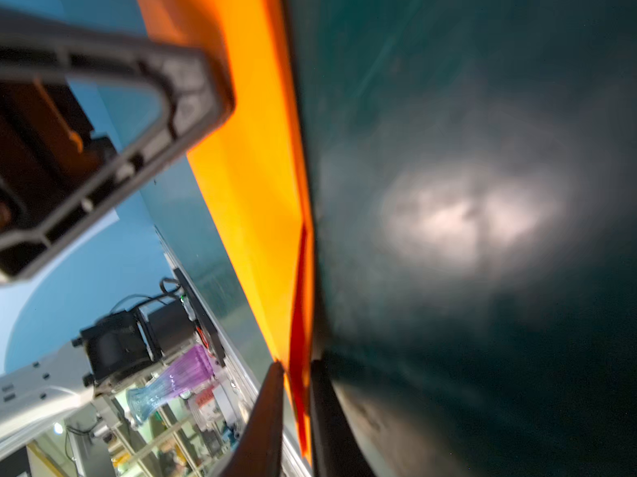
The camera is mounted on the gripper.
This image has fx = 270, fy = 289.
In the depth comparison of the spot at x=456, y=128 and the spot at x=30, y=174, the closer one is the spot at x=456, y=128.
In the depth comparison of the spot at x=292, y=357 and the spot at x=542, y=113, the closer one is the spot at x=542, y=113.
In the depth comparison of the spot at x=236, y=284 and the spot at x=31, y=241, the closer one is the spot at x=31, y=241.
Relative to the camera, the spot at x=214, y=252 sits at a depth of 0.177 m.
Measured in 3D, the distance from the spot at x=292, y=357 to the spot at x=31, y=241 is 0.082 m.
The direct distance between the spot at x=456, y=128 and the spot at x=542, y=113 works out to 0.008 m.
